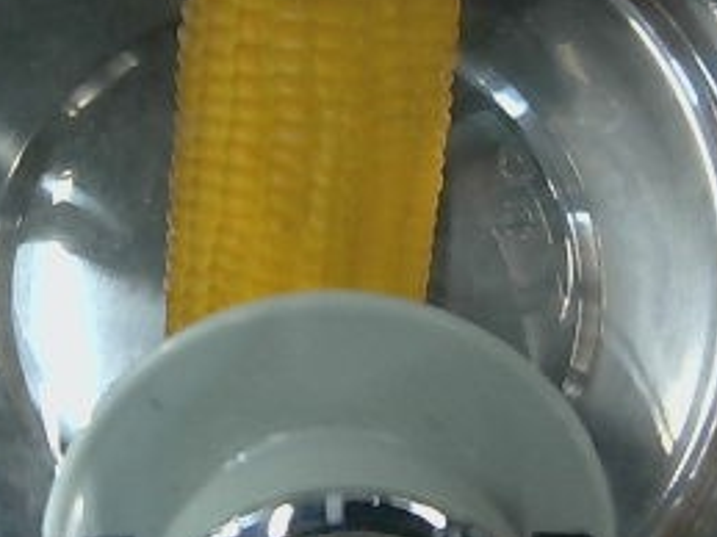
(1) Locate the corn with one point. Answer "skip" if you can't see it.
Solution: x=314, y=109
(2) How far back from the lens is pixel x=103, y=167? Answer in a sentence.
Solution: The distance from the camera to pixel x=103, y=167 is 10.9 inches.
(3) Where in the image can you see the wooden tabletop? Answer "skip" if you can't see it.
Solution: skip
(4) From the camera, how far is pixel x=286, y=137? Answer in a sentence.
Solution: The range from the camera to pixel x=286, y=137 is 8.6 inches.
